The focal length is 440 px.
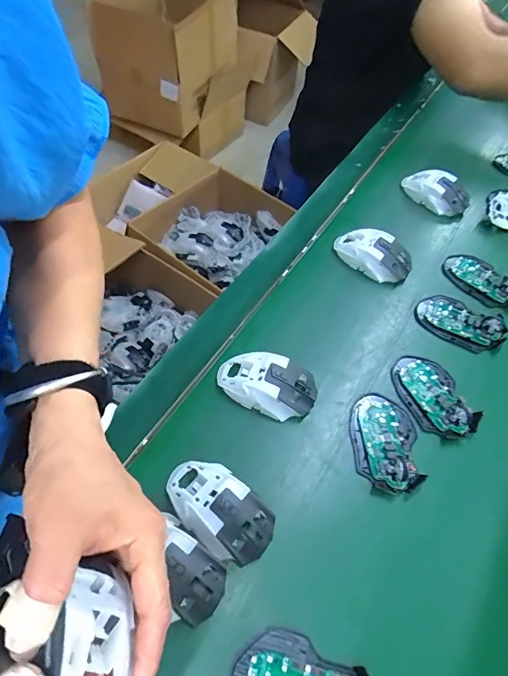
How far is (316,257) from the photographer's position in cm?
67.2

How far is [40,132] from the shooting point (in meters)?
0.201

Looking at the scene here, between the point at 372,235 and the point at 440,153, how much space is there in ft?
1.388

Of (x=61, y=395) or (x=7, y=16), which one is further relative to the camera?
(x=61, y=395)

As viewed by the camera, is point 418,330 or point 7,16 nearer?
point 7,16

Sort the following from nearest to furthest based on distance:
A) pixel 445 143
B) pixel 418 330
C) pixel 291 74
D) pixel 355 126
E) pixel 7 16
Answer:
pixel 7 16
pixel 418 330
pixel 445 143
pixel 355 126
pixel 291 74

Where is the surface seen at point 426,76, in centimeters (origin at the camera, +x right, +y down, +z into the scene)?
(33.5, -50.6, 85.3)

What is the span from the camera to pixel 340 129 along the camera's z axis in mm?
1162

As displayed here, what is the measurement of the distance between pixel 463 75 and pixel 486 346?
2.348ft

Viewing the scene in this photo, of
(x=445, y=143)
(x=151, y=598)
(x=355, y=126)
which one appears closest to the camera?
(x=151, y=598)

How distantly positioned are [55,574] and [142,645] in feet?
0.209

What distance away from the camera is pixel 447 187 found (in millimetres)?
732

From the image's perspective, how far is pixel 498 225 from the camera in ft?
2.387

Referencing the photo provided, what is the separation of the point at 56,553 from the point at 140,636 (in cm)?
6.5

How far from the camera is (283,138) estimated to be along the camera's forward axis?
134.1cm

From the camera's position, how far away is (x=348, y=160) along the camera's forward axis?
0.815 meters

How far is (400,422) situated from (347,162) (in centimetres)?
51.8

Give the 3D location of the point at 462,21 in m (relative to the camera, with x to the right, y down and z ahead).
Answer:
(0.375, -0.569, 0.793)

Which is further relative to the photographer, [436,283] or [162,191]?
[162,191]

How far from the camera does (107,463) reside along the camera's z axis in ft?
0.810

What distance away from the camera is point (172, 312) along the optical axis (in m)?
1.106

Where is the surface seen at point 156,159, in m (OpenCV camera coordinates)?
(-0.388, -0.711, 1.750)

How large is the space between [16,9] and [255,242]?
3.560ft
